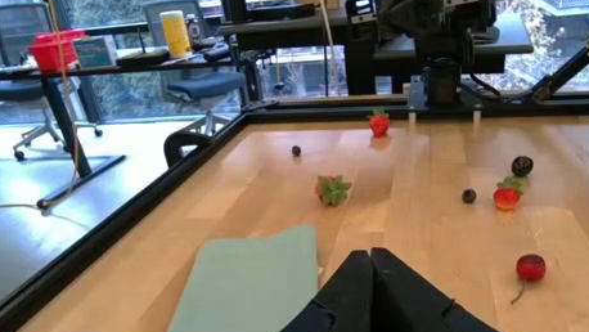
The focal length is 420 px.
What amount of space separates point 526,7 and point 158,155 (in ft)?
9.73

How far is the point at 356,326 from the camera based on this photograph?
0.06 metres

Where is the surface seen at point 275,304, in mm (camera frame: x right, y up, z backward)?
(-14, -109, -325)

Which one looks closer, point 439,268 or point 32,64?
point 439,268

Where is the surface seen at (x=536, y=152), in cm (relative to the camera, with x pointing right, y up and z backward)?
(33.1, 1.9, -54.1)

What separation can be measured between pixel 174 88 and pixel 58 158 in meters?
1.08

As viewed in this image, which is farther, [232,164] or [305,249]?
[232,164]

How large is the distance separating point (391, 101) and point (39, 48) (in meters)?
2.11

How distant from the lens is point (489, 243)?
0.37 metres

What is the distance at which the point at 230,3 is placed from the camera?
3.828 feet

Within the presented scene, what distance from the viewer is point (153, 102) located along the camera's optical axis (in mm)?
3594

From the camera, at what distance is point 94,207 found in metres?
2.48

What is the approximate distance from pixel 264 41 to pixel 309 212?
77.6cm

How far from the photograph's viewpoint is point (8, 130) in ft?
13.53

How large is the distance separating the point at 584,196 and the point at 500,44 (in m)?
0.59

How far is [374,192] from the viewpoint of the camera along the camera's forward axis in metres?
0.50

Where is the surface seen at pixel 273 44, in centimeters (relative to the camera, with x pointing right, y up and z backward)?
(-5.3, 32.0, -113.8)

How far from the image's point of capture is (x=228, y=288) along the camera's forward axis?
1.150 feet

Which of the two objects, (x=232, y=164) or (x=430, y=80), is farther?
(x=430, y=80)

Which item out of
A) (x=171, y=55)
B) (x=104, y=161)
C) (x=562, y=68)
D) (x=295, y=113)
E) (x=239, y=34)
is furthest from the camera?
(x=104, y=161)

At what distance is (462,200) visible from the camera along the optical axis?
0.45m

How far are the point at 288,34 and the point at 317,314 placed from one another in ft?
3.59

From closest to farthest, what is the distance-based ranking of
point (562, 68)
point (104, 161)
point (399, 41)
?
point (562, 68) < point (399, 41) < point (104, 161)
